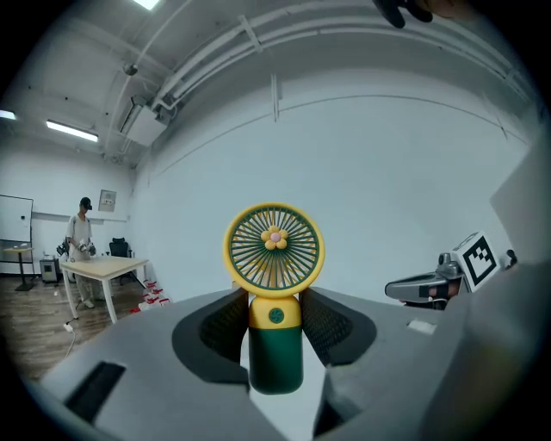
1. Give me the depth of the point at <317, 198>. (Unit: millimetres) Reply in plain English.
The point at <317, 198> lies at roughly 727 millimetres from the camera.
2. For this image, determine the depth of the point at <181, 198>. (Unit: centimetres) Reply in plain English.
The point at <181, 198> is at a depth of 129 centimetres.
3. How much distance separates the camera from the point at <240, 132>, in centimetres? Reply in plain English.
From the viewpoint of this photo, the point at <240, 132> is 101 centimetres away.
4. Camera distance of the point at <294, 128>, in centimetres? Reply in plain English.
Looking through the camera, the point at <294, 128> is about 81 centimetres away.
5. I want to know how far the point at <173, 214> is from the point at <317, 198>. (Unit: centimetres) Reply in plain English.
Between the point at <173, 214> and the point at <317, 198>, the distance is 159 centimetres.
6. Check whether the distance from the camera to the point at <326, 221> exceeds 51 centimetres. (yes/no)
Yes
